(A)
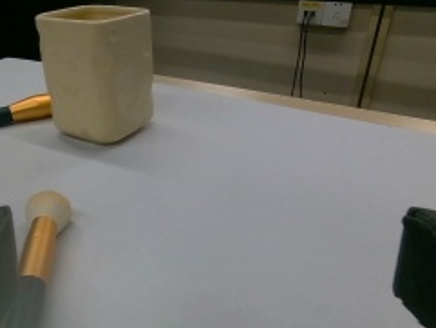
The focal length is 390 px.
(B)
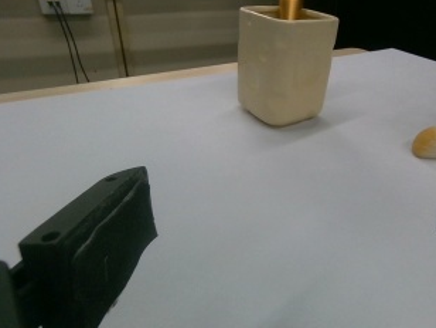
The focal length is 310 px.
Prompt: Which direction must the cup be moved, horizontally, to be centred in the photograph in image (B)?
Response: left

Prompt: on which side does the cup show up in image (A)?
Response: left

